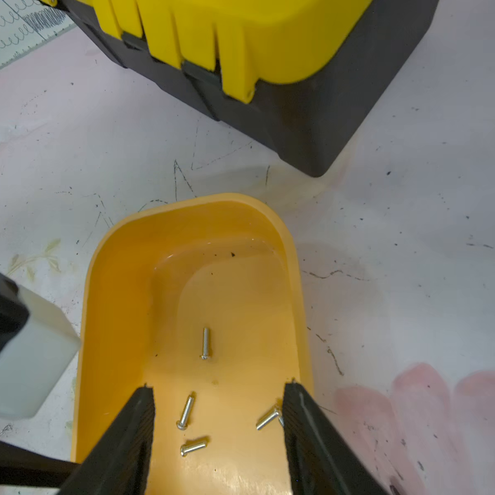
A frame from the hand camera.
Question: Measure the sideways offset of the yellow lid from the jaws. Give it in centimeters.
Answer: right by 1.9

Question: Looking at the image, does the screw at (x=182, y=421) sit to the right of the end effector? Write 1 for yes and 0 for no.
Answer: 0

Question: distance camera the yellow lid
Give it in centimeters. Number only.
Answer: 9.3

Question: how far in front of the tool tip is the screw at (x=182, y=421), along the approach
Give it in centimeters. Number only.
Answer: 7.7

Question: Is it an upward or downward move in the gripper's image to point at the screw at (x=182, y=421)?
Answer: down

